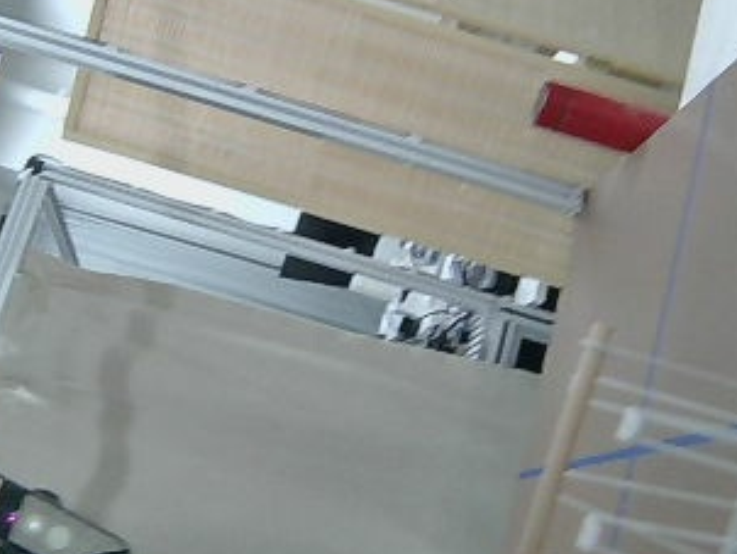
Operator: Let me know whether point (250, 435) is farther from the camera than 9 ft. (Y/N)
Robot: N.
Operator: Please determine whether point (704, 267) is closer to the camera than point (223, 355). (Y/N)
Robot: Y.
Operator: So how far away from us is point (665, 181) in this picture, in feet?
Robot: 4.2 ft.
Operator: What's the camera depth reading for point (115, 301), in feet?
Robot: 6.8 ft.
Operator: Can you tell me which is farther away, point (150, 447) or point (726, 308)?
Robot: Point (150, 447).
